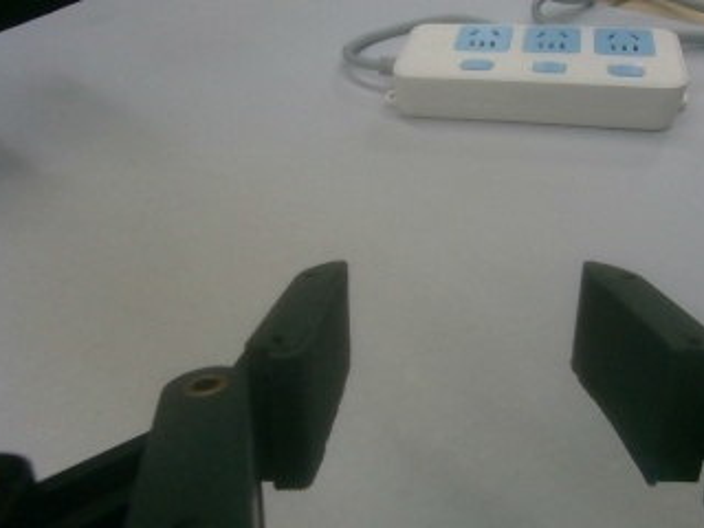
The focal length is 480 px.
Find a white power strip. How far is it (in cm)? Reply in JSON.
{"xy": [581, 75], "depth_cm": 26.6}
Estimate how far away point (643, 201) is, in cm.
24.1
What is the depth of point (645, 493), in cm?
15.5
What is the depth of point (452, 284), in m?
0.216
